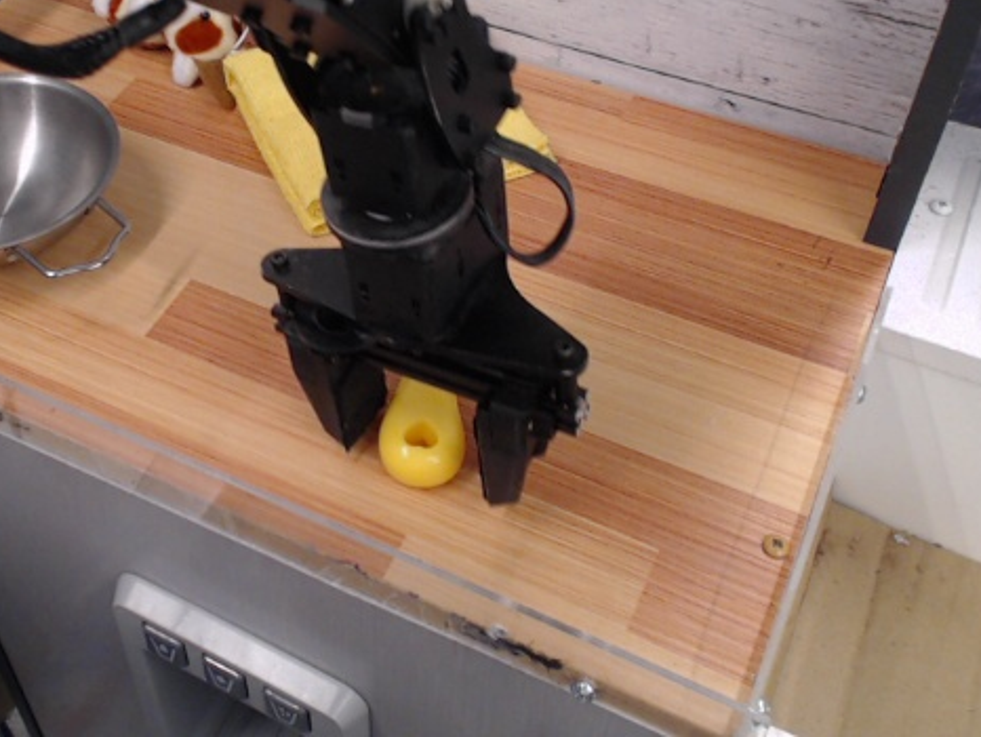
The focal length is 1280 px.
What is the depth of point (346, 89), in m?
0.309
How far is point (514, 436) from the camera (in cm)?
35.3
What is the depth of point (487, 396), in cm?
35.8
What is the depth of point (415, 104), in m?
0.301
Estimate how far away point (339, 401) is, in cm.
39.4
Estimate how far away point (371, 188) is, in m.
0.318
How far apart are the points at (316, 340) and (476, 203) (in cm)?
6.9
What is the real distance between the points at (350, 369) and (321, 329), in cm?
2.6
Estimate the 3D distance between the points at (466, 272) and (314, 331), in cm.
5.5
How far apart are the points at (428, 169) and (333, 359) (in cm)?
9.1
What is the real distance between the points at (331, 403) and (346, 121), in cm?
12.0
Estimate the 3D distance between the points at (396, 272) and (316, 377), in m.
0.066
